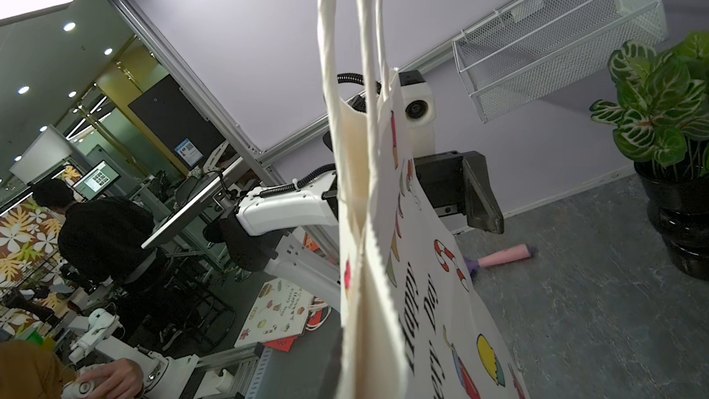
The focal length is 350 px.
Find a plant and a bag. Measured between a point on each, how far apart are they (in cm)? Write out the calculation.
Plant: at (680, 118), depth: about 37.3 cm
Bag: at (430, 379), depth: about 7.4 cm
Gap in the image plane: about 34.8 cm
Depth gap = 37.3 - 7.4 = 29.9 cm
Total distance = sqrt(gap in the image plane^2 + depth gap^2) = sqrt(34.8^2 + 29.9^2) = 45.9 cm
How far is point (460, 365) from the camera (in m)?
0.104
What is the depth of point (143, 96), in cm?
91.8
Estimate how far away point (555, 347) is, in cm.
53.4
